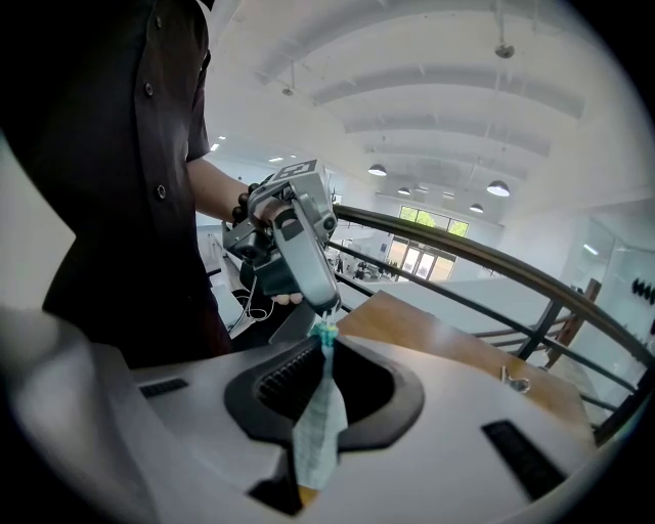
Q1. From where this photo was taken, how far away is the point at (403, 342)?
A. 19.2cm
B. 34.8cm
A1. B. 34.8cm

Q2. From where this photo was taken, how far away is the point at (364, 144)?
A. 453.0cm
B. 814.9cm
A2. A. 453.0cm

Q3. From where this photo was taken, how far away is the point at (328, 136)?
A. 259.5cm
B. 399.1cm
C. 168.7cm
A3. B. 399.1cm

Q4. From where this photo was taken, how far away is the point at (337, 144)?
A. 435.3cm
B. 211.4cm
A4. A. 435.3cm

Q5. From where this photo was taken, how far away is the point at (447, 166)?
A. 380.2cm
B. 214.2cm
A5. A. 380.2cm

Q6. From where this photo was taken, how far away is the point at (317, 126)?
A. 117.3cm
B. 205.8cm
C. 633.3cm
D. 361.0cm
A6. D. 361.0cm

